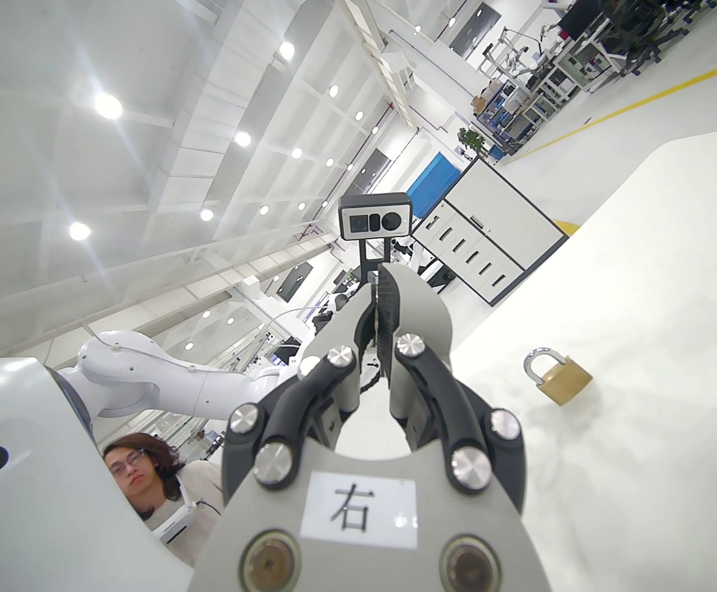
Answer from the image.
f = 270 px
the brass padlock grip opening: 4 centimeters
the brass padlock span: 6 centimeters
